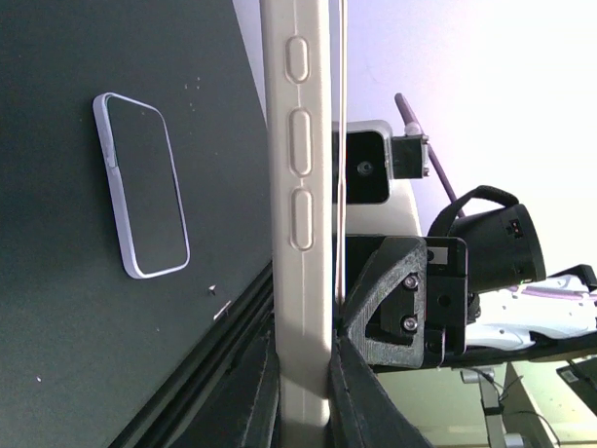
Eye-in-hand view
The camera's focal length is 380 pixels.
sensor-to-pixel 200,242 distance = 40.9 centimeters
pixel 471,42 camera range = 64.3 centimeters
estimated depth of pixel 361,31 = 68.1 centimeters
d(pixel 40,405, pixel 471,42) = 74.0 centimeters
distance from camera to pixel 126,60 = 34.7 centimeters
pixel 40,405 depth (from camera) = 21.6 centimeters
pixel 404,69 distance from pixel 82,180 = 58.6 centimeters
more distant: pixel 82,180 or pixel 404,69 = pixel 404,69
